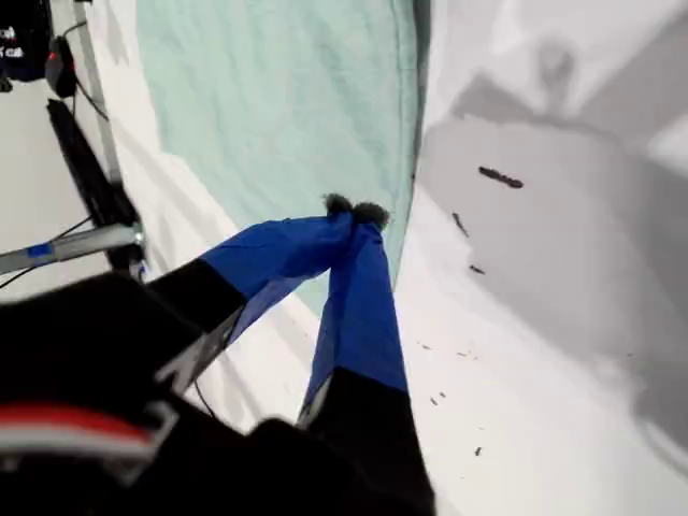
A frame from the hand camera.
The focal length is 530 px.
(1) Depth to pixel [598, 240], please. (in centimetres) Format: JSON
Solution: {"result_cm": 12.3}
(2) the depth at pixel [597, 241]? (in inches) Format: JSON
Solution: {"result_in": 4.8}
